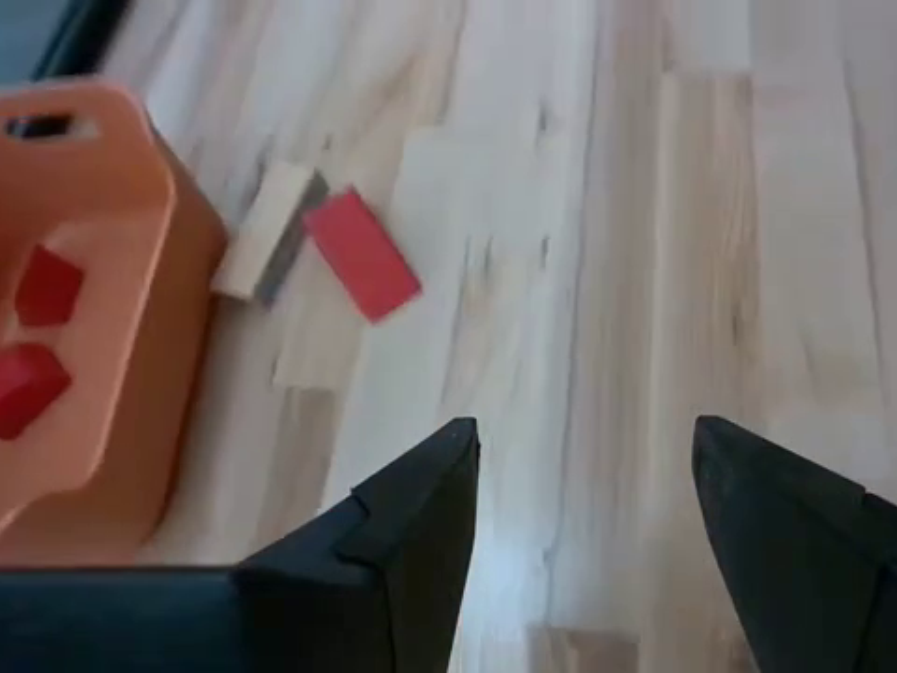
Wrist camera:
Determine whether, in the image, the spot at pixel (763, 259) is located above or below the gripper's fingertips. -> above
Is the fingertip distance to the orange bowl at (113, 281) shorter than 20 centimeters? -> no
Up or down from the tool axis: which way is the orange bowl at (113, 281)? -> down
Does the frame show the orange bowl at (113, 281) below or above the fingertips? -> above
